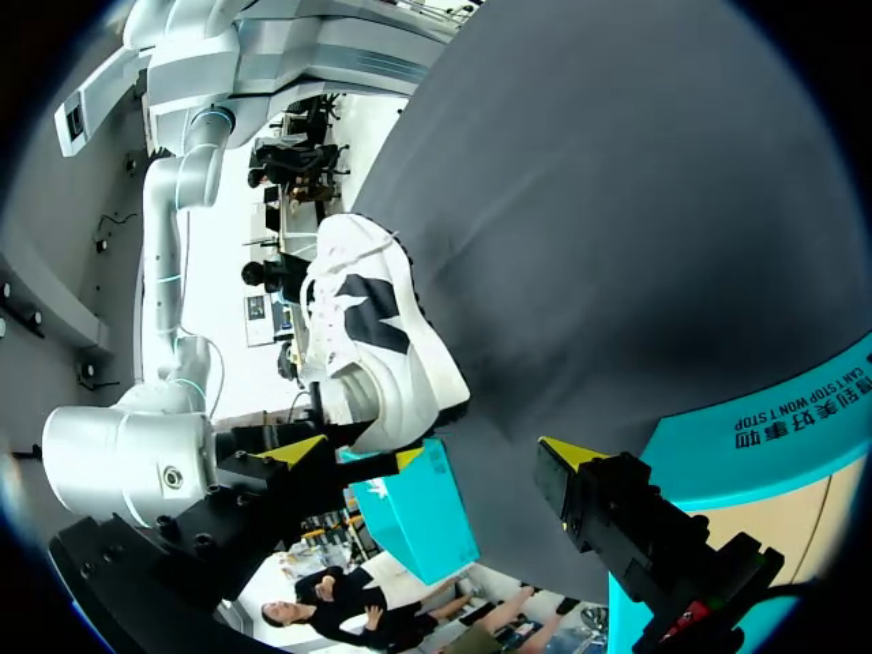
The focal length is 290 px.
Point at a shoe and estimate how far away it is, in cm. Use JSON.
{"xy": [371, 330], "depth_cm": 26.3}
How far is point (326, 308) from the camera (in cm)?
27.9
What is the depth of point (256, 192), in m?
3.172
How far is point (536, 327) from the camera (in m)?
0.326
